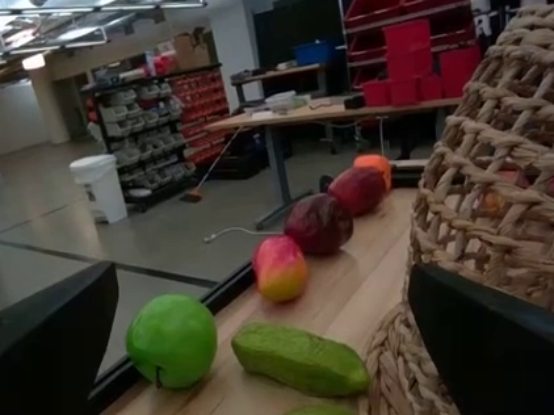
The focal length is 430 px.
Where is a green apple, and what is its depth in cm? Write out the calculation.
Position in the image: (171, 336)
Opposite edges: (142, 373), (206, 309)
Size in pixels = √((206 - 142)² + (373 - 309)²) = 91 px
True size ≈ 7.8 cm
Depth = focal length · true size / size in pixels = 430 · 7.8 / 91 = 36.9 cm
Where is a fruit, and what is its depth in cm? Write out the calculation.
Position in the image: (314, 364)
Opposite edges: (233, 338), (368, 383)
Size in pixels = √((368 - 233)² + (383 - 338)²) = 142 px
True size ≈ 11.9 cm
Depth = focal length · true size / size in pixels = 430 · 11.9 / 142 = 36.0 cm
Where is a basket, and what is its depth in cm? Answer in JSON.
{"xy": [550, 121], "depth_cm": 18.6}
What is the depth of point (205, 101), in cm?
483.5
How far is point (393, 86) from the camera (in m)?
2.311
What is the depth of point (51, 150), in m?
5.447
